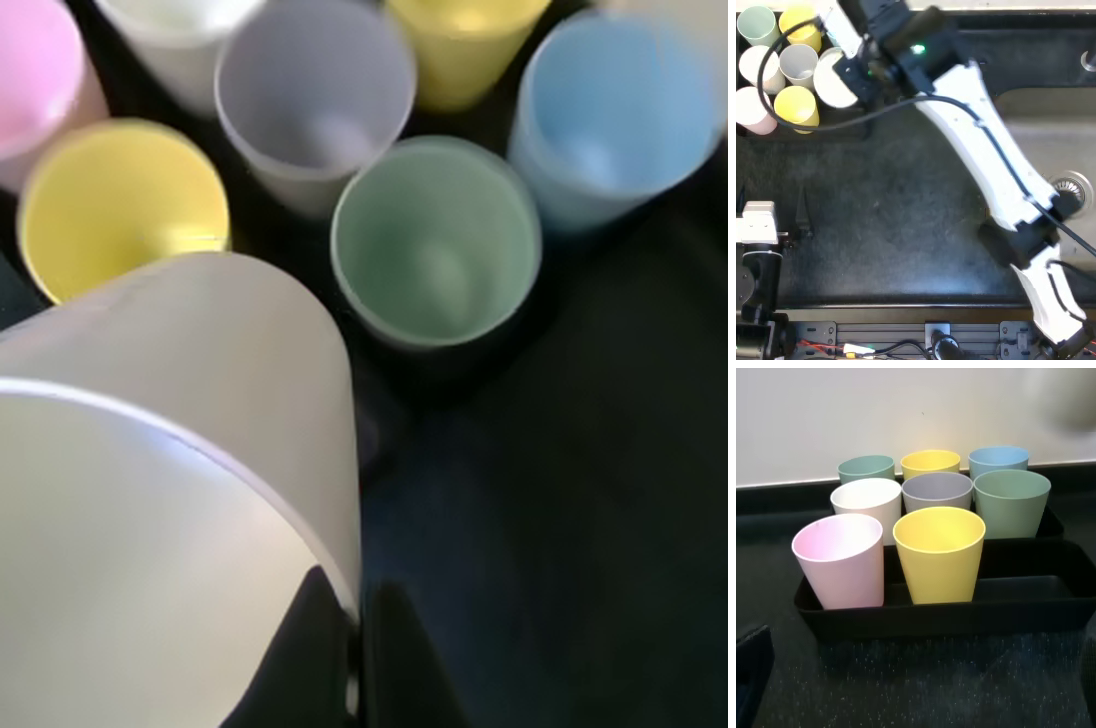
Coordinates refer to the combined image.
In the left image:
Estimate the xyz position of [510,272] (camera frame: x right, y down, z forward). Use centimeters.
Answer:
(5.5, -3.4, 27.0)

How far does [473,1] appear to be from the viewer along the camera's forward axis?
0.998ft

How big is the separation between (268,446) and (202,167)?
20.2 centimetres

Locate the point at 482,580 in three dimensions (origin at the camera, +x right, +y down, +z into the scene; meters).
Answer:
(0.053, 0.097, 0.323)

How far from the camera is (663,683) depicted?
320mm

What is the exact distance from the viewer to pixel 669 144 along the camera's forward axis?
0.273 metres

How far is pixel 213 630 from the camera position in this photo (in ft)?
0.405

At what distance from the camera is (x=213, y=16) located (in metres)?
0.312

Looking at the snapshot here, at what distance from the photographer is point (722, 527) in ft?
1.076

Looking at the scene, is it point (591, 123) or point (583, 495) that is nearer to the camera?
point (591, 123)

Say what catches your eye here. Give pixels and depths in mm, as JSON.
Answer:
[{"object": "cream cup", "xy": [93, 532], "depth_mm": 126}]

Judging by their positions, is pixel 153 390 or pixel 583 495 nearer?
pixel 153 390

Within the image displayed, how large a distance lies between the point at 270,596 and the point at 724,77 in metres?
0.285

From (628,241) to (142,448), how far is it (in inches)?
10.88

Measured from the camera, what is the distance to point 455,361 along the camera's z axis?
1.102 ft

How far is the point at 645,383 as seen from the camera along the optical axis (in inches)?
13.20

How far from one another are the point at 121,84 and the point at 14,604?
11.72 inches

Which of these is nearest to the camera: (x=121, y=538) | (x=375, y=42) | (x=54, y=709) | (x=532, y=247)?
(x=54, y=709)
